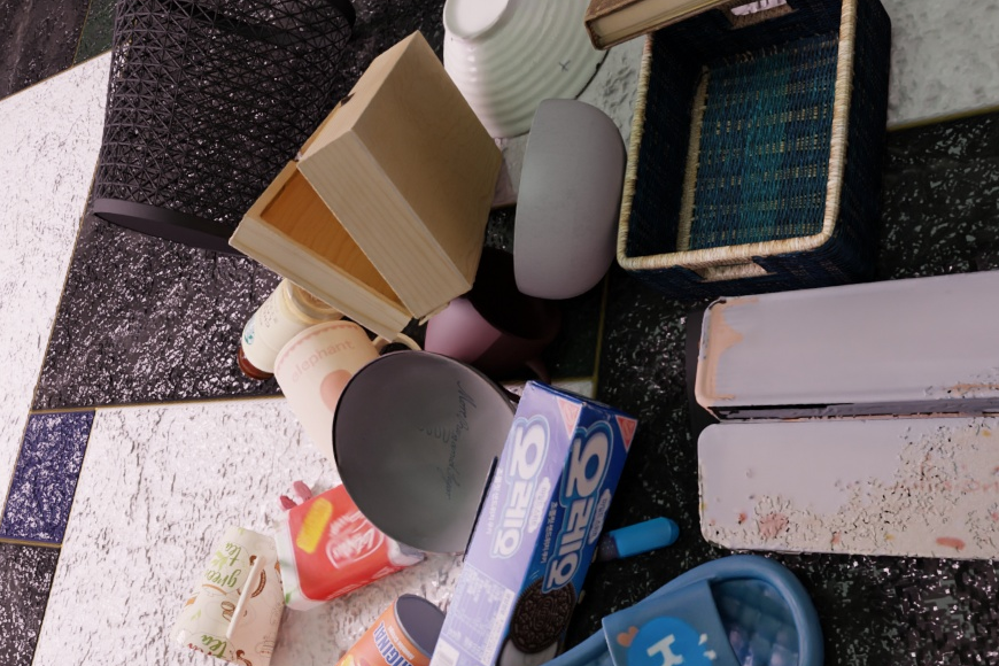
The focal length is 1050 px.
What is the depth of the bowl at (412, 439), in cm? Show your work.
Endpoints: (454, 359), (389, 537)
Real size ≈ 13.4 cm
Size in the image = √((454 - 389)² + (537 - 359)²) = 189 px
Depth = focal length × real size / size in the image = 1050 × 13.4 / 189 = 74.4 cm
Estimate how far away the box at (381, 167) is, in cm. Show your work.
Endpoints: (421, 33), (238, 251)
Real size ≈ 20.3 cm
Size in the image = √((421 - 238)² + (251 - 33)²) = 285 px
Depth = focal length × real size / size in the image = 1050 × 20.3 / 285 = 74.8 cm
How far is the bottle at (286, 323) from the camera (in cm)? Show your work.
Endpoints: (313, 296), (248, 376)
Real size ≈ 8.7 cm
Size in the image = √((313 - 248)² + (376 - 296)²) = 103 px
Depth = focal length × real size / size in the image = 1050 × 8.7 / 103 = 88.7 cm
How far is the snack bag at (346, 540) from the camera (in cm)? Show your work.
Endpoints: (277, 555), (425, 555)
Real size ≈ 11.2 cm
Size in the image = 425 - 277 = 148 px
Depth = focal length × real size / size in the image = 1050 × 11.2 / 148 = 79.5 cm
